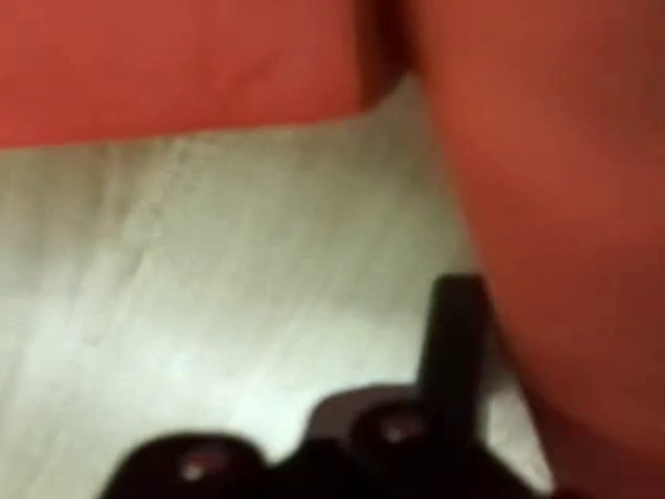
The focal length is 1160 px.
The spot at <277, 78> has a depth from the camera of 12.7 centimetres.
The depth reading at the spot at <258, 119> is 13.1 centimetres.
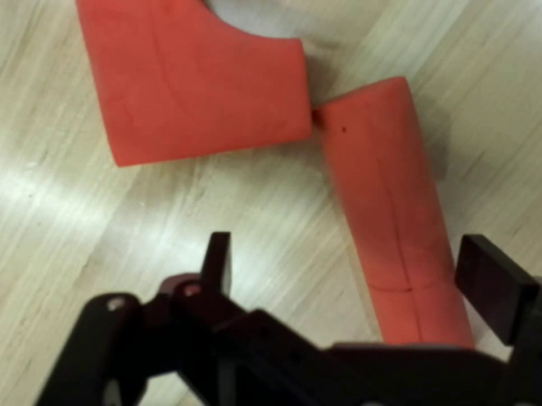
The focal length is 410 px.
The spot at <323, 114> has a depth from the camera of 15.7 centimetres.
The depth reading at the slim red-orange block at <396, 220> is 15.7 centimetres.
